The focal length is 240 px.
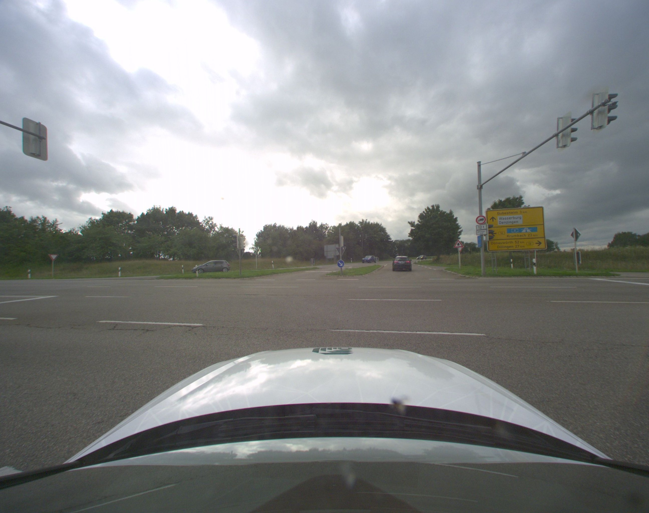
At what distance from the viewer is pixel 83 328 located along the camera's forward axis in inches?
219

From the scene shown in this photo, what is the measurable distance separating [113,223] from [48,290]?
145 feet

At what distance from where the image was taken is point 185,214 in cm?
5857

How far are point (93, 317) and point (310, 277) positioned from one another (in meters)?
12.8

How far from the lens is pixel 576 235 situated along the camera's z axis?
1517cm

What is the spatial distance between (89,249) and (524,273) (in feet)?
172

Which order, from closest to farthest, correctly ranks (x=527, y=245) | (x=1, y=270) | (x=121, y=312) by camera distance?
(x=121, y=312) → (x=527, y=245) → (x=1, y=270)

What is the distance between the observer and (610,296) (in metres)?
7.82

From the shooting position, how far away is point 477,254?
35.8m

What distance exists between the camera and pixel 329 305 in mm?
7556

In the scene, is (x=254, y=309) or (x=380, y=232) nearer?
(x=254, y=309)

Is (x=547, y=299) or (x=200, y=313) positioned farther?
(x=547, y=299)

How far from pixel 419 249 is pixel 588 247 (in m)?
23.2

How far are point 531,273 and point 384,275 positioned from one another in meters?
9.03

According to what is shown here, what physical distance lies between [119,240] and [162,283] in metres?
32.7

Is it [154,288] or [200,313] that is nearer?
[200,313]

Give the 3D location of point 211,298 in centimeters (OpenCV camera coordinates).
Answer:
(-459, 166, 949)

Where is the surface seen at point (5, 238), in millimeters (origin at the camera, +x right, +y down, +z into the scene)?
(-57177, -2845, 42936)

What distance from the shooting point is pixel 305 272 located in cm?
2491

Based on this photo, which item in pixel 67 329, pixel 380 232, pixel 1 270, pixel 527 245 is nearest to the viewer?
pixel 67 329

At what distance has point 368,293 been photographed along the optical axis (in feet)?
31.6

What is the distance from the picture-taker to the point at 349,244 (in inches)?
2448

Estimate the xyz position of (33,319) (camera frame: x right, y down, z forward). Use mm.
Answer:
(-8116, 1760, 6665)
